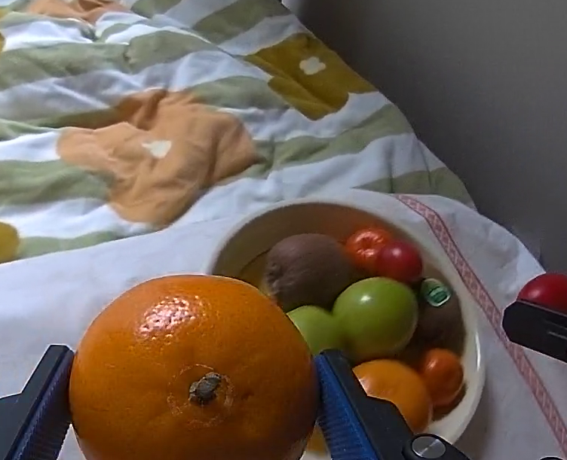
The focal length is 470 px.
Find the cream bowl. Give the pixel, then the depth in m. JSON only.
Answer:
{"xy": [474, 379], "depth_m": 0.278}

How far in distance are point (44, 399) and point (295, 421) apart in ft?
0.177

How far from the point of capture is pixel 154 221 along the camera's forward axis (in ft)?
1.825

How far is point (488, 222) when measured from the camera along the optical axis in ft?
1.365

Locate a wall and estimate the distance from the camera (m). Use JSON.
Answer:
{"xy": [538, 3], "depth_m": 0.690}

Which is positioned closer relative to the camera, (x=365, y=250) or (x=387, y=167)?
(x=365, y=250)

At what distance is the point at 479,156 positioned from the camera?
0.920m

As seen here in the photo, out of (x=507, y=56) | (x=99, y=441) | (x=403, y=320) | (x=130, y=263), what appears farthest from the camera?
(x=507, y=56)

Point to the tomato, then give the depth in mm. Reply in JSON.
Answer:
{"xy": [550, 293], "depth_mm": 177}

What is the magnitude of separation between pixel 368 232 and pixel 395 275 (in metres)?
0.048

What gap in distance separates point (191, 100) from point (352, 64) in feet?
2.051

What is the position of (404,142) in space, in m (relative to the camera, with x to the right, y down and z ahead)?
(0.194, -0.136, 0.710)

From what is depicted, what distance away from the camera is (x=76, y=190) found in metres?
0.542

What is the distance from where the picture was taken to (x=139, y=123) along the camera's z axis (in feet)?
2.185

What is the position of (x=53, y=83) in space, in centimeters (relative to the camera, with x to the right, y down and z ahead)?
(-34.4, -23.1, 62.5)

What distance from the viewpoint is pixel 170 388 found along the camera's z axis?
0.281 ft

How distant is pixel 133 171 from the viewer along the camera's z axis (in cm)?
59.5

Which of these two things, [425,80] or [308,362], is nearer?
[308,362]

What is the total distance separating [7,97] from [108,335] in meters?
0.670

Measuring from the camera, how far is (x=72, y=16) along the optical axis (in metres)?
0.794
